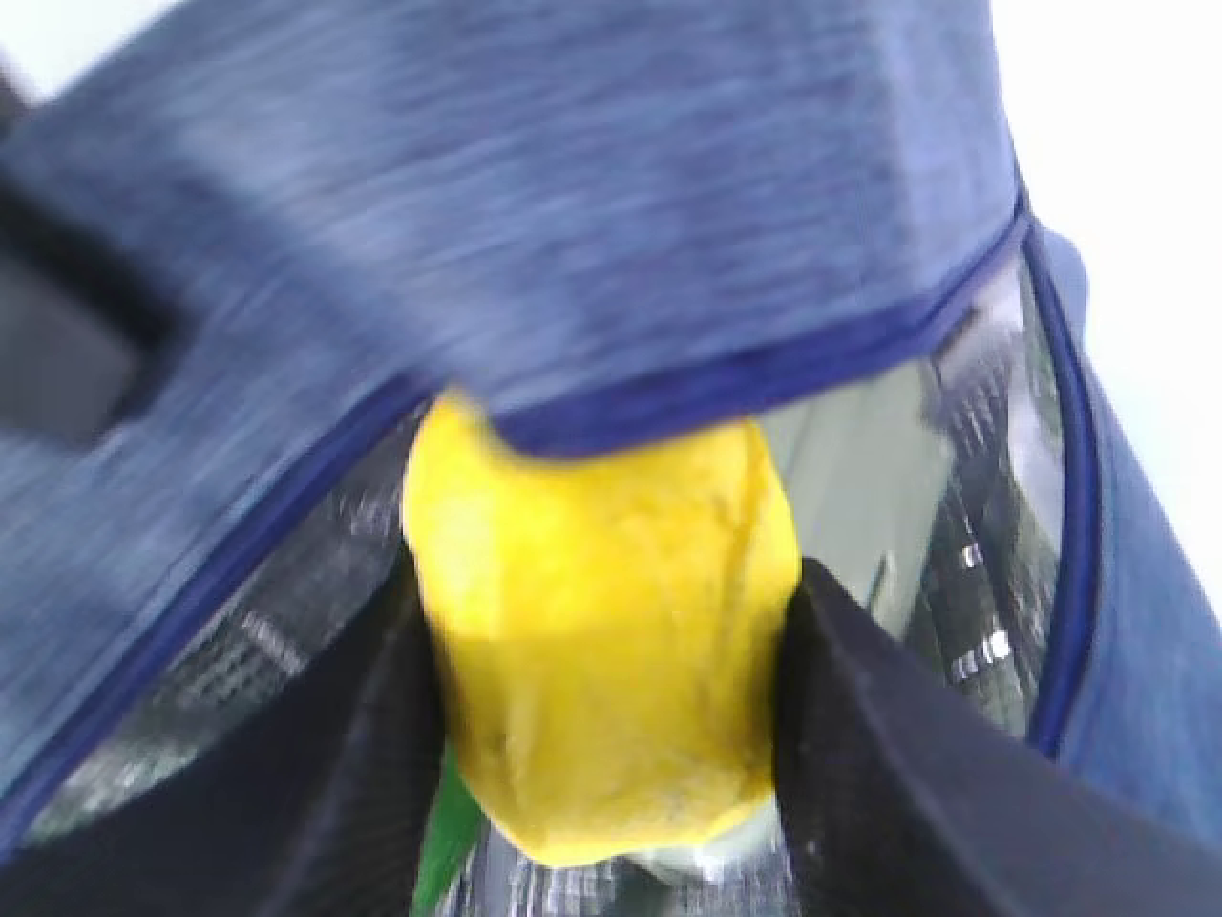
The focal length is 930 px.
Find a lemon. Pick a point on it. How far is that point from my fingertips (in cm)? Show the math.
Where the fingertips would meet: at (606, 620), depth ≈ 12.1 cm
Lemon: at (604, 597), depth ≈ 9.6 cm
Forward = object depth − fingertip depth = 9.6 − 12.1 = -2.5 cm
Right of the fingertips ≈ 0.0 cm
Down from the fingertips ≈ -0.8 cm
Straight-line distance = √(forward² + right² + down²) = √((-2.5)² + 0.0² + (-0.8)²) = 2.6 cm
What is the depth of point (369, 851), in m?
0.080
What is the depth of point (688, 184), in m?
0.092
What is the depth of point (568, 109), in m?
0.089
